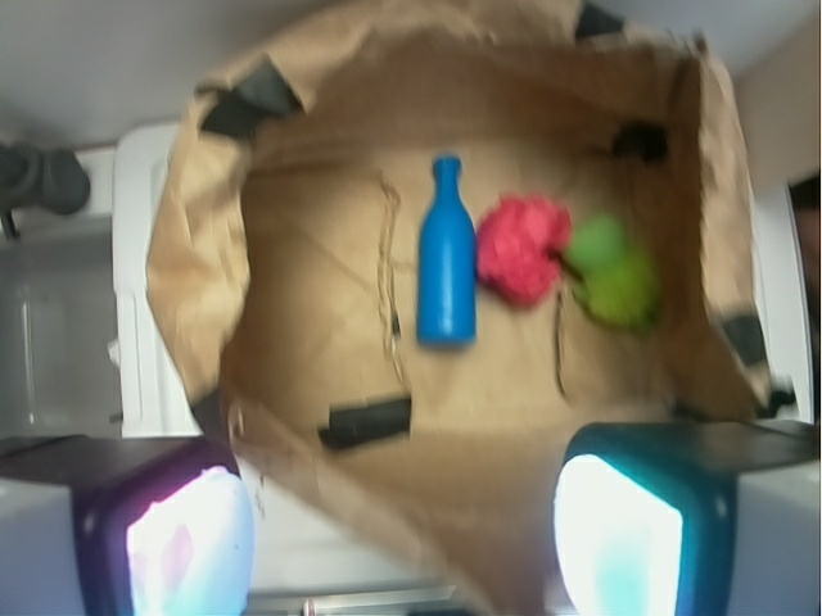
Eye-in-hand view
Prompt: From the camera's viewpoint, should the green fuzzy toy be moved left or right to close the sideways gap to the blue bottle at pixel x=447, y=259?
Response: left

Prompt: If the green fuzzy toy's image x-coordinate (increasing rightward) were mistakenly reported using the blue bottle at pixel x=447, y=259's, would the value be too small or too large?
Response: too small

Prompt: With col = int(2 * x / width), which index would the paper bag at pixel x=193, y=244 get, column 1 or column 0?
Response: column 0

